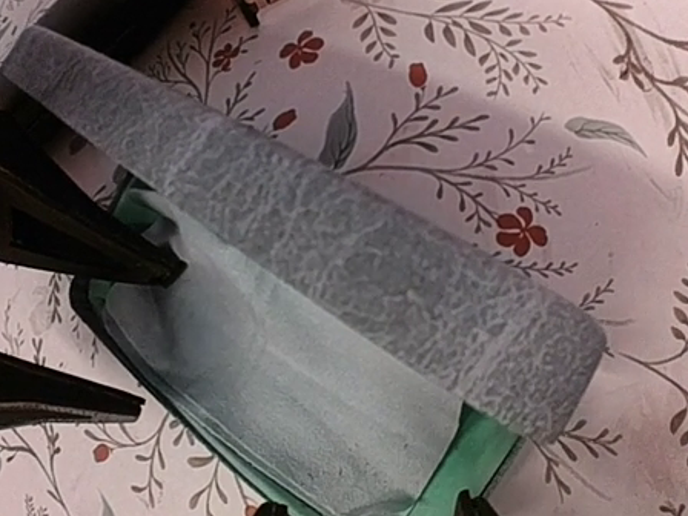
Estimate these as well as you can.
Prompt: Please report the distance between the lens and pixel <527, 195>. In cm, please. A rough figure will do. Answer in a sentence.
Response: Pixel <527, 195> sits 14 cm from the camera.

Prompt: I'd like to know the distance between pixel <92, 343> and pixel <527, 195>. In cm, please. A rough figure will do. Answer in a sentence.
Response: Pixel <92, 343> and pixel <527, 195> are 17 cm apart.

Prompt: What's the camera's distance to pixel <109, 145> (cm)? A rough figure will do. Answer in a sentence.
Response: Pixel <109, 145> has a depth from the camera of 9 cm.

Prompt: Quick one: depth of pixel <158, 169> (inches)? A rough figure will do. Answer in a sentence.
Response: The distance between the lens and pixel <158, 169> is 3 in.

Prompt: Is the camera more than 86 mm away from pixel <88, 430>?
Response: yes

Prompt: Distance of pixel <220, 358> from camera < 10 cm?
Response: no

